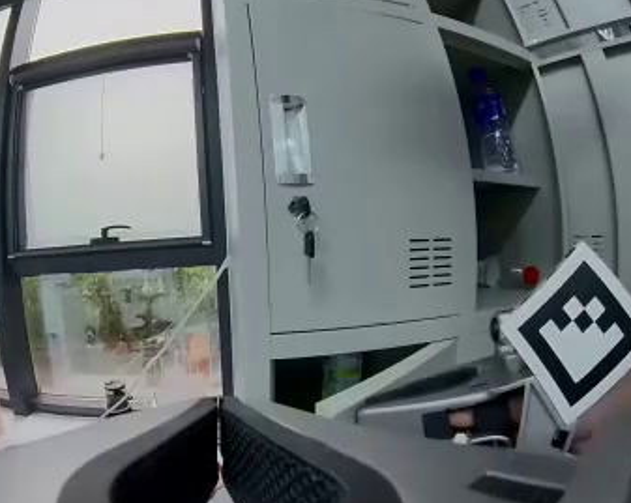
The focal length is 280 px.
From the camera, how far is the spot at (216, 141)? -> 93.4 cm.
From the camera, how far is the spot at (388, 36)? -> 36.0 cm.
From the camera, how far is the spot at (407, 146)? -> 36.1 cm.
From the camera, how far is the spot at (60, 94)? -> 74.9 cm.
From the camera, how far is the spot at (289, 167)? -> 31.1 cm.
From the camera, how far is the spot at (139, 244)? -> 87.3 cm.
